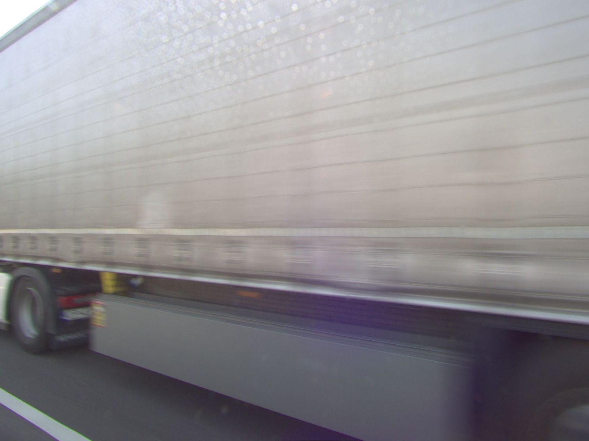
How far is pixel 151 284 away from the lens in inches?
163

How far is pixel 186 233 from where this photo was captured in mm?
2771

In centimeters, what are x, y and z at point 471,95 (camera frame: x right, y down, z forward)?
(84, -57, 169)

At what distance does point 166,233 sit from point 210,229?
0.53m

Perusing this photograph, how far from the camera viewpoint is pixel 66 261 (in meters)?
4.03

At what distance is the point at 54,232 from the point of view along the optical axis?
4236 millimetres

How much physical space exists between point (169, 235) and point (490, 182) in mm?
2366

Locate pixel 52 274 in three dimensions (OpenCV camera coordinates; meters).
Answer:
(-2.84, 0.62, 4.45)

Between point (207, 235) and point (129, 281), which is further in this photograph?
point (129, 281)

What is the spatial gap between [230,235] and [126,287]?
219 cm

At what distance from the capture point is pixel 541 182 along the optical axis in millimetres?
1513

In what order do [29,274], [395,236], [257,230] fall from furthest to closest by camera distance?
[29,274]
[257,230]
[395,236]

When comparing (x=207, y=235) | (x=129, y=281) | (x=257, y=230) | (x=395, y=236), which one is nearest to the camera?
(x=395, y=236)

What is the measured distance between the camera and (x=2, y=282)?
16.7ft

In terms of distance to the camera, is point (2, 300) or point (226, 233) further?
point (2, 300)

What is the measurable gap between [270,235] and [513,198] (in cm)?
133

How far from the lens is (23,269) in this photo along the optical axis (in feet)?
15.6

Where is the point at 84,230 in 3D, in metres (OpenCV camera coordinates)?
(-2.11, 0.10, 3.80)

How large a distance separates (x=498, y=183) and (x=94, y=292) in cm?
450

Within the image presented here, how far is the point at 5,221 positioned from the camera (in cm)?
500

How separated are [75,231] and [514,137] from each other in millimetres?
4044

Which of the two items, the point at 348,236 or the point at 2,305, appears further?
the point at 2,305

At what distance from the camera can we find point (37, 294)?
486 cm
